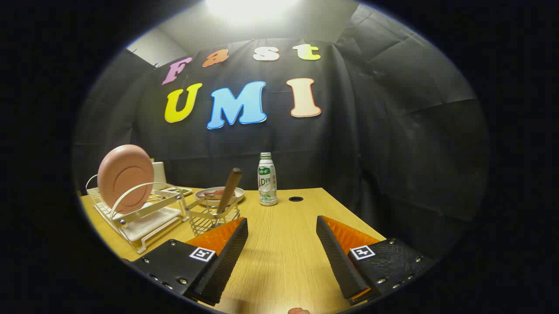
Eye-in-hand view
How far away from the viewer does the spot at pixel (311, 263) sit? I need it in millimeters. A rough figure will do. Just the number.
144
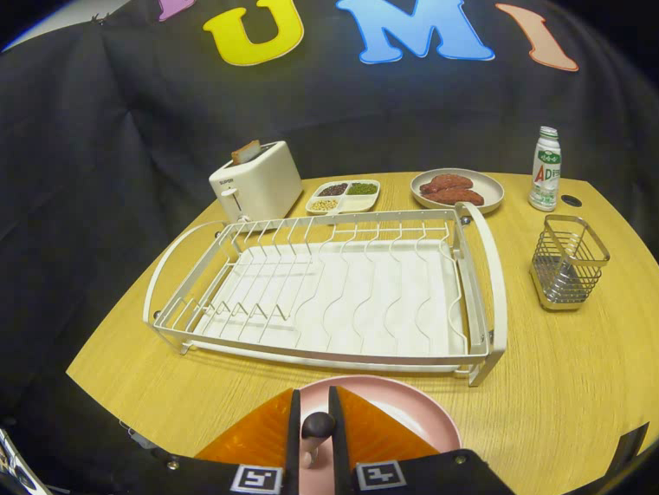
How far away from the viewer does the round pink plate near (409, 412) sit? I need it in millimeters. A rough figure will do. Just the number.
203
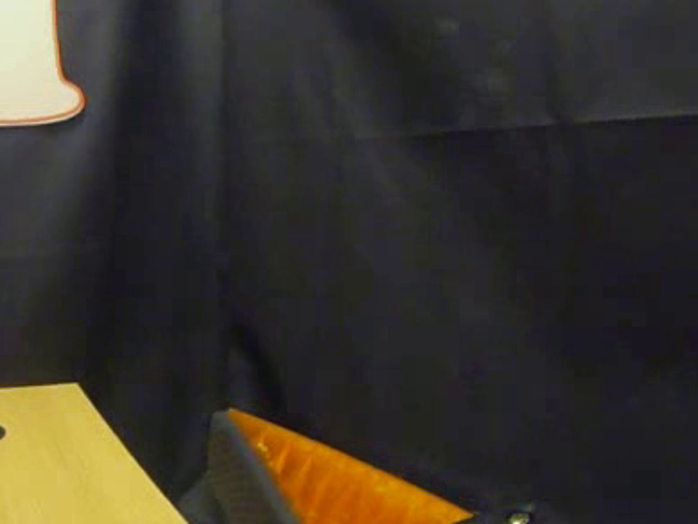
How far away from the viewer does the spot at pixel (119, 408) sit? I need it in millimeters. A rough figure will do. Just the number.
794
